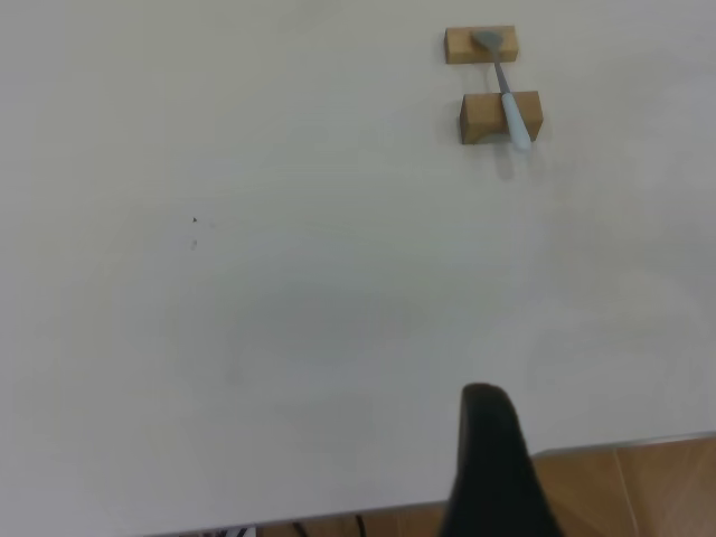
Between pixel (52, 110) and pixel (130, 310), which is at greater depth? pixel (52, 110)
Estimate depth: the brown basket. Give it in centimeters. brown basket not found
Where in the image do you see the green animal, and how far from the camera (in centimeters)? green animal not visible
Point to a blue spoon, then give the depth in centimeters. (509, 106), 55.1 centimeters
